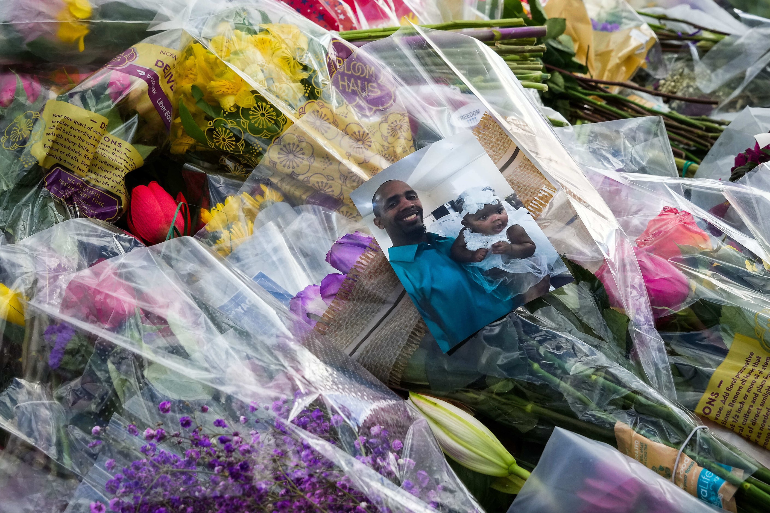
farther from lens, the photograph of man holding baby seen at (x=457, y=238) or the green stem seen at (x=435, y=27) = green stem
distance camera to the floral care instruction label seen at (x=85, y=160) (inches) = 22.7
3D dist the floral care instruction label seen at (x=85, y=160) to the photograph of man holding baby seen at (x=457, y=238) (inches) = 12.9
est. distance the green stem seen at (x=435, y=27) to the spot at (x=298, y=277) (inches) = 14.7
